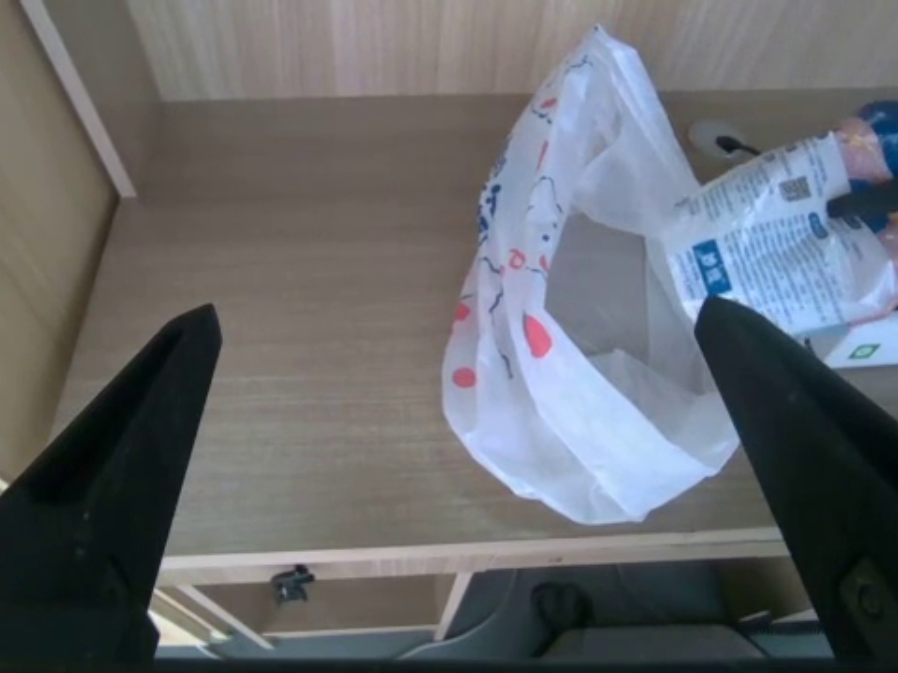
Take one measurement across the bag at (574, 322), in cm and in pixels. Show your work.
Actual span ≈ 29.5 cm
Opposite edges: (538, 90), (605, 523)
Span in the image = sqrt((605 - 538)^2 + (523 - 90)^2) = 438 px
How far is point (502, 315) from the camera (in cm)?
38.9
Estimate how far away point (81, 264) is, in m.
0.488
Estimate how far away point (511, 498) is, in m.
0.393
